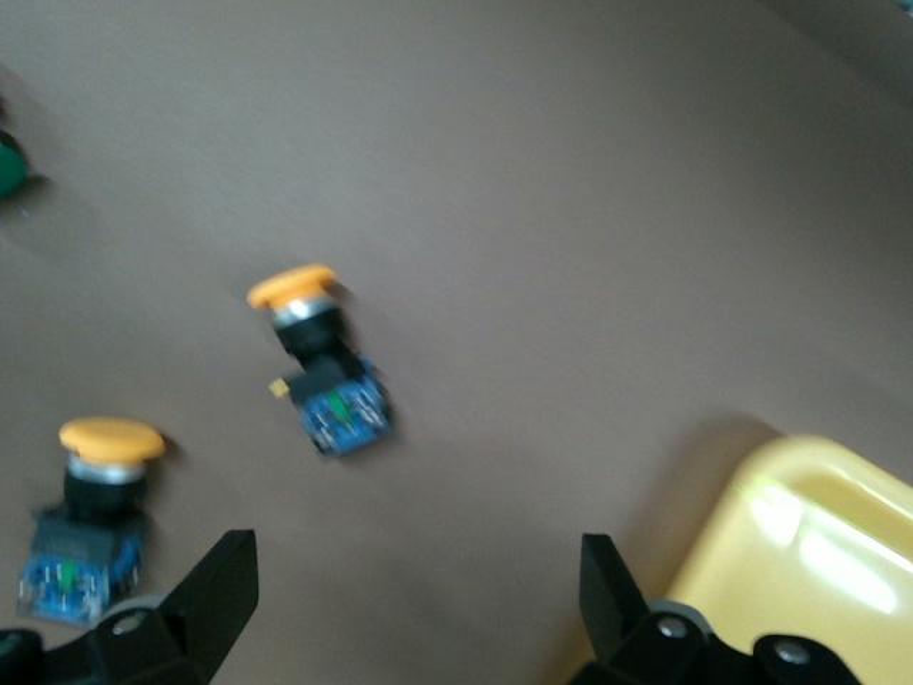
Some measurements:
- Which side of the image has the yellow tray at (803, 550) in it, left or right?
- right
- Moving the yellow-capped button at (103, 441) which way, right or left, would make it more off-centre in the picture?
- left
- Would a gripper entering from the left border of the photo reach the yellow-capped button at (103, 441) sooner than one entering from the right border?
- yes
